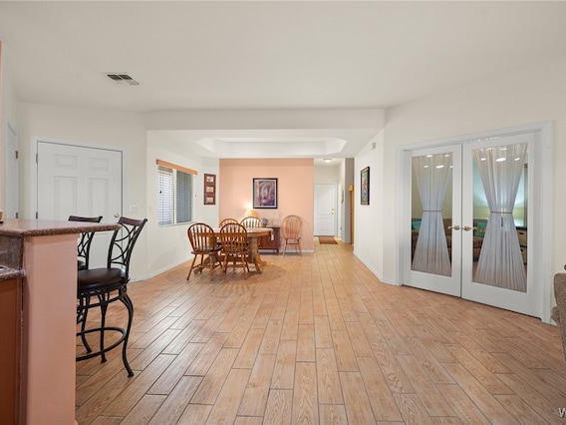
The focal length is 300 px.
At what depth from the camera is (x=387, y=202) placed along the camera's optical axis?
430 cm

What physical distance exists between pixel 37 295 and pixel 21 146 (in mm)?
3564

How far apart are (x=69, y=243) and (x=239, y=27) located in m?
1.99

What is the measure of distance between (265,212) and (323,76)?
457 centimetres

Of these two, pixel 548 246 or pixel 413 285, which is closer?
pixel 548 246

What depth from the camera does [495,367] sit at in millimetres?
2017

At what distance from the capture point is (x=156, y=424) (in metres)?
1.57

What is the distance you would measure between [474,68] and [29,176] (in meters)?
5.29

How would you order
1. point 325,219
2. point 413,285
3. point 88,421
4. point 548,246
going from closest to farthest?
1. point 88,421
2. point 548,246
3. point 413,285
4. point 325,219

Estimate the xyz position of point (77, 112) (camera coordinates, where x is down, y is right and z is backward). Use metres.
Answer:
(-1.36, -2.79, -4.20)

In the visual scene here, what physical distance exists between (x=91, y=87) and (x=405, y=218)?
426 cm

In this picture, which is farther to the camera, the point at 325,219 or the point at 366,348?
the point at 325,219

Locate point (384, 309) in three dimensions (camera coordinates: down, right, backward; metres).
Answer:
(1.05, 1.10, -3.20)

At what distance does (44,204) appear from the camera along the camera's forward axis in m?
3.95

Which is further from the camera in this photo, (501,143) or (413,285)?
(413,285)

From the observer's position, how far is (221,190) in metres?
7.56

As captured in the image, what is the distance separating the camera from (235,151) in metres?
6.84

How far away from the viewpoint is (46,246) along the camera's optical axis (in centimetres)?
132

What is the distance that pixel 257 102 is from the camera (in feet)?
13.4

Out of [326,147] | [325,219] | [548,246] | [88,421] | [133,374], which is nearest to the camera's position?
[88,421]

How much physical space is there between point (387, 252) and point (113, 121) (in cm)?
439

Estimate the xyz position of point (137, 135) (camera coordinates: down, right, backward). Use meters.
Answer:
(-1.16, -2.18, -4.59)

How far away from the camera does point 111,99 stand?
4011 mm
